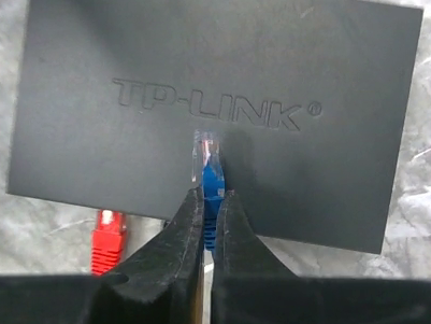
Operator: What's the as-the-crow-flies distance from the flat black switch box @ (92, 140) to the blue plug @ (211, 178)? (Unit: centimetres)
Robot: The flat black switch box @ (92, 140) and the blue plug @ (211, 178) sit about 6 cm from each other.
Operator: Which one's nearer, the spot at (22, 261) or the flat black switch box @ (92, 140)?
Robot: Of the two, the spot at (22, 261) and the flat black switch box @ (92, 140), the one nearest the camera is the flat black switch box @ (92, 140).
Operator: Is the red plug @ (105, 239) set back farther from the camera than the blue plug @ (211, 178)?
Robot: yes
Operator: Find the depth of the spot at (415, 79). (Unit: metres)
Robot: The distance between the lens and the spot at (415, 79) is 0.19 m.
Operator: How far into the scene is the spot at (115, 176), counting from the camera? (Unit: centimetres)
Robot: The estimated depth of the spot at (115, 176) from the camera is 18 cm.
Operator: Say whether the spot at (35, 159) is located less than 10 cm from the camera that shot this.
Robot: no
